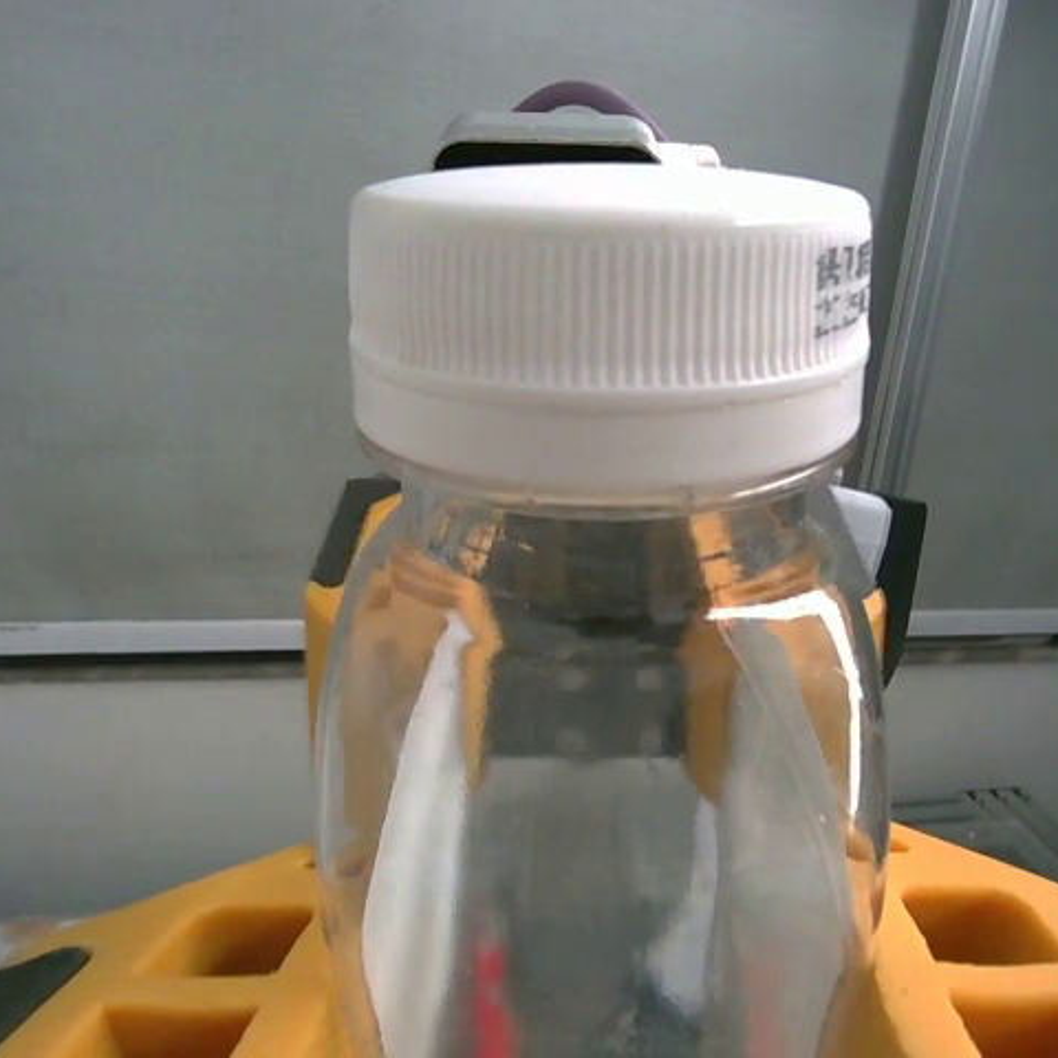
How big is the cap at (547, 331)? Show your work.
Actual size: about 3.8 cm
Endpoints: (351, 331), (867, 331)
Size in pixels = 867 - 351 = 516 px
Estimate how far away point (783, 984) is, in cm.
5.7
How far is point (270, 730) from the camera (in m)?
0.814
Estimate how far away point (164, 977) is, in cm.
6.1
